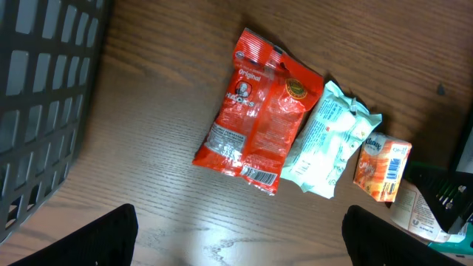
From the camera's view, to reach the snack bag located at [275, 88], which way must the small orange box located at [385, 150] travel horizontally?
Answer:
left
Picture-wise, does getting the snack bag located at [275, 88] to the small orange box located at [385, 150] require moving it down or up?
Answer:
down
